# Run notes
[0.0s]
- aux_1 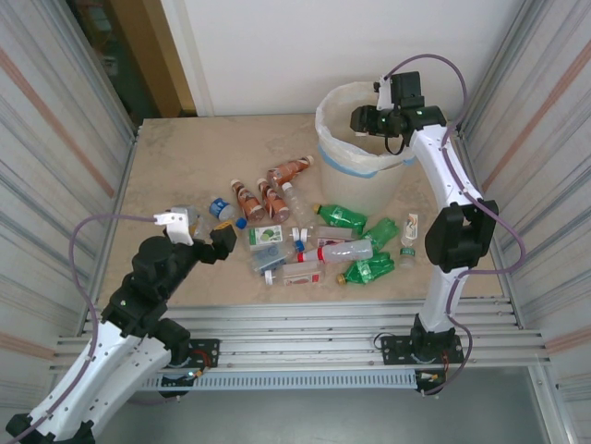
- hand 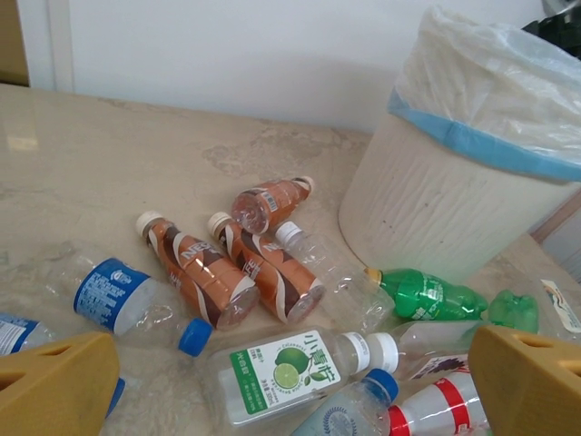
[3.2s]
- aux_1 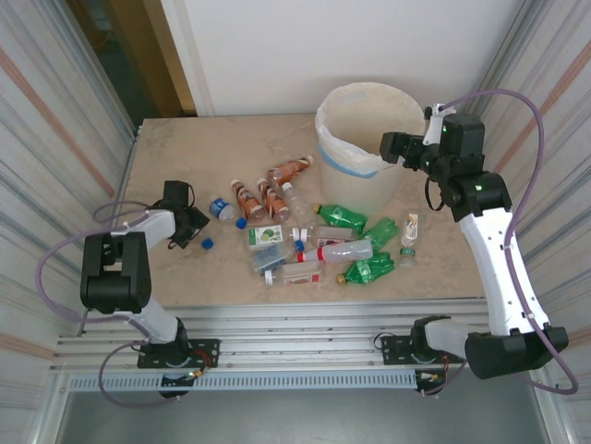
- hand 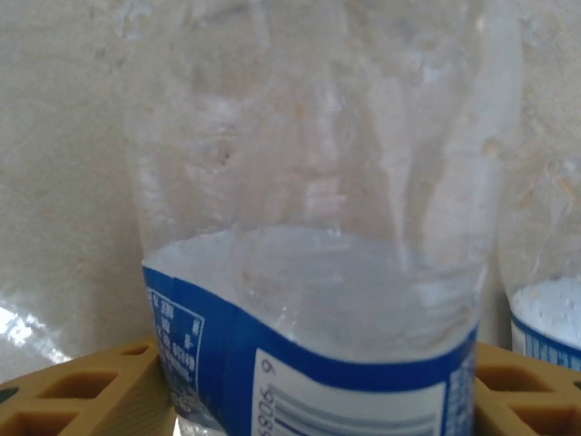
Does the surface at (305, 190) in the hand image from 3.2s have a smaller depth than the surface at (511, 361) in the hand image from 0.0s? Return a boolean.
false
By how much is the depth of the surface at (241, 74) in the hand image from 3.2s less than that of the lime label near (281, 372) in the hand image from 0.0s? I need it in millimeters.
219
